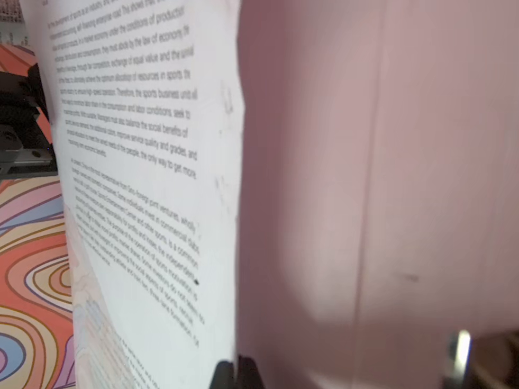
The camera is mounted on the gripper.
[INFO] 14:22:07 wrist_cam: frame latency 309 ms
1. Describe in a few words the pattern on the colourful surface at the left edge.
Wavy, swirling multicoloured bands
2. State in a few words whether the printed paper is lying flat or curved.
Curved, not flat
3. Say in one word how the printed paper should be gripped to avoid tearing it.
Gently
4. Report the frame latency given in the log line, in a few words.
309 ms
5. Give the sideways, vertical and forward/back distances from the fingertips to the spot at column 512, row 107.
Right by 38 mm, then up by 74 mm, then back by 16 mm.
